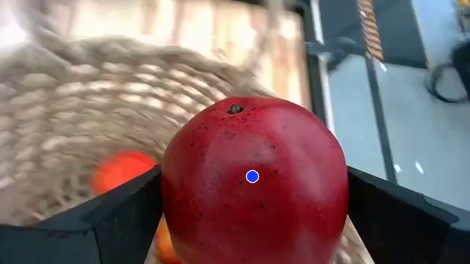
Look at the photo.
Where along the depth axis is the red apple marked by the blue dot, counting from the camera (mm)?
I'd say 74mm.
